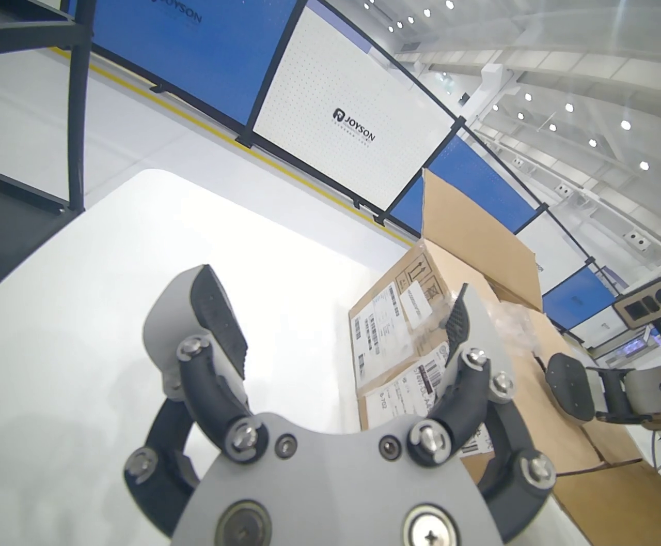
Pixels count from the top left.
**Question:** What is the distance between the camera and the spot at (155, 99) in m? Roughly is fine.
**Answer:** Around 1.8 m

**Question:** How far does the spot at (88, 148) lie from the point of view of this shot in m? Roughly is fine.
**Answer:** Around 1.1 m

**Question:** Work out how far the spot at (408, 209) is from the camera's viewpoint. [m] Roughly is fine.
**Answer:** Around 2.6 m

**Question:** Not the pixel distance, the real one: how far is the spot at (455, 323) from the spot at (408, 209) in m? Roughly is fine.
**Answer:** Around 2.6 m

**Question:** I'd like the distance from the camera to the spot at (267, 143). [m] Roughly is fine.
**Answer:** Around 2.1 m

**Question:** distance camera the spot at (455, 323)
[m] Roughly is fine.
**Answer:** Around 0.1 m

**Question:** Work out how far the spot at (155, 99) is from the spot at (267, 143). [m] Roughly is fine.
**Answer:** Around 0.9 m

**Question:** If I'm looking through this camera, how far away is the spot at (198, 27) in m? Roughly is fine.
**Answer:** Around 1.6 m

